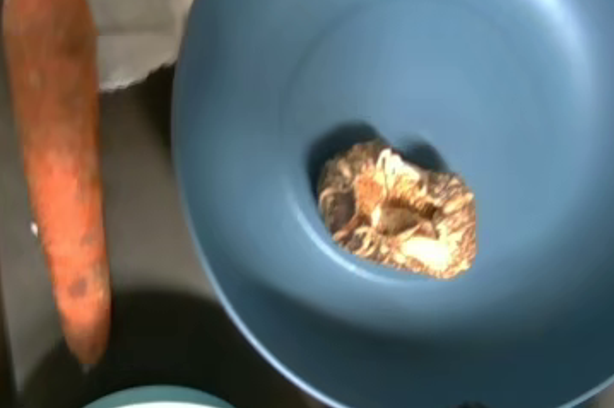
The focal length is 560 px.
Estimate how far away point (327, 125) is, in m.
0.215
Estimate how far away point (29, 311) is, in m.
0.201
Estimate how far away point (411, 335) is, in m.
0.225
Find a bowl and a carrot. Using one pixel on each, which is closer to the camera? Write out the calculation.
Bowl: at (525, 52), depth ≈ 22.6 cm
Carrot: at (47, 12), depth ≈ 16.8 cm
Compare the depths: 16.8 < 22.6
Closer to the camera: carrot
